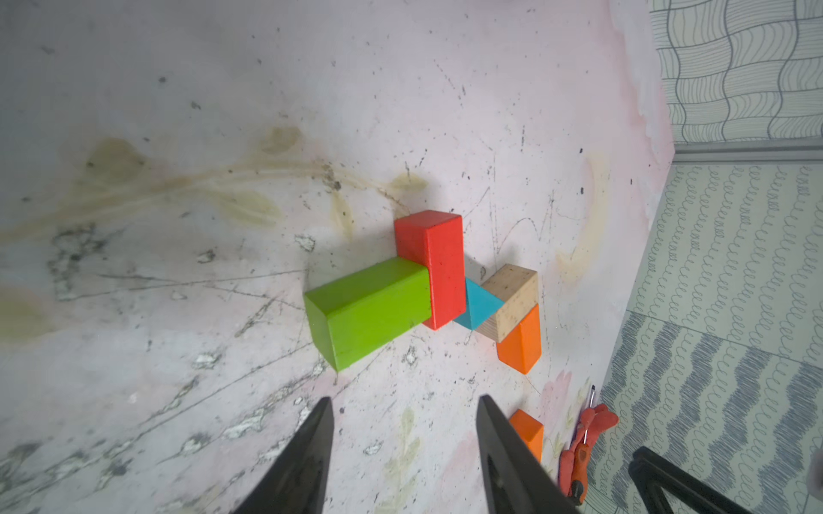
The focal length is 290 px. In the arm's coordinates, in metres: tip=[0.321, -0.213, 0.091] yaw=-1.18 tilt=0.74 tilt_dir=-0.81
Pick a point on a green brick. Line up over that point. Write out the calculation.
Green brick: at (373, 304)
Spot straight below the gripper: (338, 352)
Offset right in the picture: about 0.019 m
Offset up in the picture: about 0.017 m
Picture right, in the arm's axes = (cos(yaw), sin(yaw)) = (cos(-1.18), sin(-1.18)) = (0.381, -0.925)
Picture up, in the arm's axes = (-sin(yaw), cos(yaw)) = (0.925, 0.381)
Move = offset right * picture right + offset up * picture up = 0.019 * (0.381, -0.925) + 0.017 * (0.925, 0.381) = (0.023, -0.011) m
New position = tip + move = (0.321, -0.213) + (0.023, -0.011) = (0.344, -0.224) m
Length of the move = sqrt(0.023^2 + (-0.011)^2) = 0.025 m
Lined up already (within 0.02 m)? 0.025 >= 0.02, so no
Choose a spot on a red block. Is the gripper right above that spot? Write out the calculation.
Red block: at (430, 231)
Spot straight below the gripper: (338, 352)
Offset right in the picture: about 0.055 m
Offset up in the picture: about 0.047 m
Picture right, in the arm's axes = (cos(yaw), sin(yaw)) = (cos(-1.18), sin(-1.18)) = (0.381, -0.925)
Picture up, in the arm's axes = (-sin(yaw), cos(yaw)) = (0.925, 0.381)
Move = offset right * picture right + offset up * picture up = 0.055 * (0.381, -0.925) + 0.047 * (0.925, 0.381) = (0.064, -0.033) m
New position = tip + move = (0.321, -0.213) + (0.064, -0.033) = (0.385, -0.246) m
Length of the move = sqrt(0.064^2 + (-0.033)^2) = 0.072 m
Lined up (within 0.02 m)? 0.072 >= 0.02, so no
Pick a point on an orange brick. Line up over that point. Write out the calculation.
Orange brick: at (527, 425)
Spot straight below the gripper: (338, 352)
Offset right in the picture: about 0.224 m
Offset up in the picture: about -0.176 m
Picture right, in the arm's axes = (cos(yaw), sin(yaw)) = (cos(-1.18), sin(-1.18)) = (0.381, -0.925)
Picture up, in the arm's axes = (-sin(yaw), cos(yaw)) = (0.925, 0.381)
Move = offset right * picture right + offset up * picture up = 0.224 * (0.381, -0.925) + (-0.176) * (0.925, 0.381) = (-0.077, -0.274) m
New position = tip + move = (0.321, -0.213) + (-0.077, -0.274) = (0.244, -0.487) m
Length of the move = sqrt((-0.077)^2 + (-0.274)^2) = 0.285 m
Lined up already (within 0.02 m)? 0.285 >= 0.02, so no
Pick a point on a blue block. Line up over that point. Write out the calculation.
Blue block: at (484, 304)
Spot straight below the gripper: (338, 352)
Offset right in the picture: about 0.109 m
Offset up in the picture: about -0.007 m (as if seen from straight overhead; perspective puts the point's pixel above the landing spot)
Picture right, in the arm's axes = (cos(yaw), sin(yaw)) = (cos(-1.18), sin(-1.18)) = (0.381, -0.925)
Picture up, in the arm's axes = (-sin(yaw), cos(yaw)) = (0.925, 0.381)
Move = offset right * picture right + offset up * picture up = 0.109 * (0.381, -0.925) + (-0.007) * (0.925, 0.381) = (0.035, -0.103) m
New position = tip + move = (0.321, -0.213) + (0.035, -0.103) = (0.356, -0.316) m
Length of the move = sqrt(0.035^2 + (-0.103)^2) = 0.109 m
Lined up already (within 0.02 m)? 0.109 >= 0.02, so no
